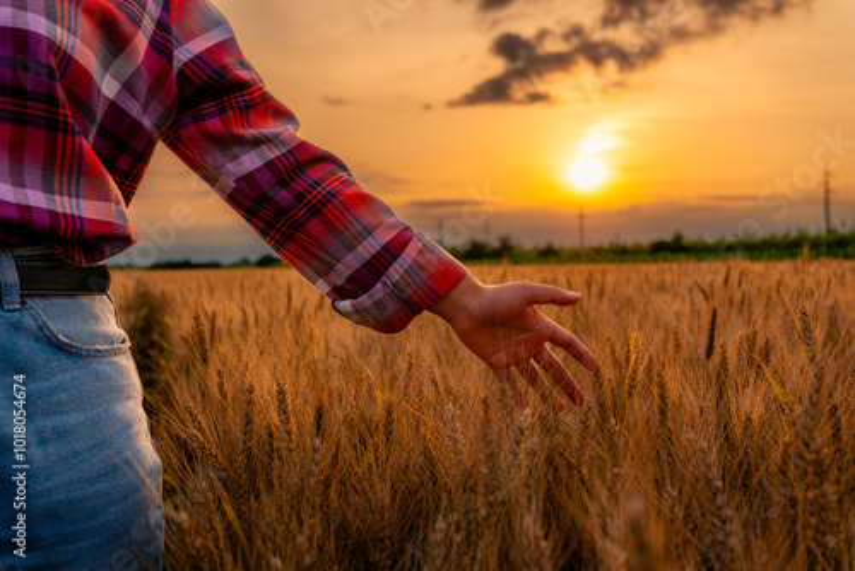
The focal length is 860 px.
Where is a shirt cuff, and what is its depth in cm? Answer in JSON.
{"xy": [406, 288], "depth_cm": 84.5}
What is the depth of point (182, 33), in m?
0.815
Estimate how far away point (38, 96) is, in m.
0.698
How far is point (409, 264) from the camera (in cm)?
84.1
